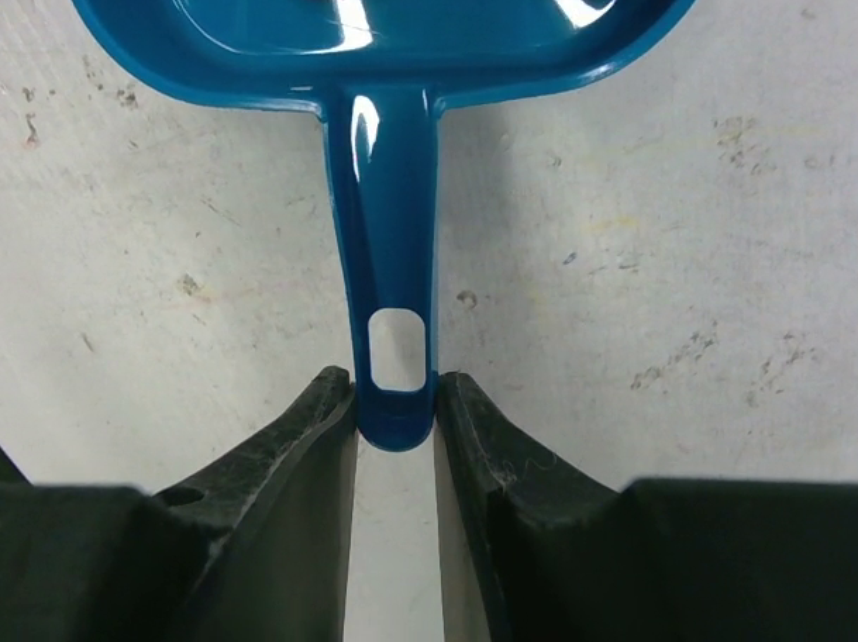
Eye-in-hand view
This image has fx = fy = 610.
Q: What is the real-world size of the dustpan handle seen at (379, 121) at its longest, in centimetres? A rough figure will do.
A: It's 8 centimetres long.
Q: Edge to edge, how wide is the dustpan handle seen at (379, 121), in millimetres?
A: My estimate is 19 millimetres.
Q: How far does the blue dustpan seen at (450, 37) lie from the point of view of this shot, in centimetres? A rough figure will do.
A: 13 centimetres.
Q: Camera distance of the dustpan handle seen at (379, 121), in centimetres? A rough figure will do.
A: 12 centimetres.
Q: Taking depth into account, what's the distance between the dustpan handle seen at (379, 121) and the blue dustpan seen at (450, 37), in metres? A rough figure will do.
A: It comes to 0.03 metres.
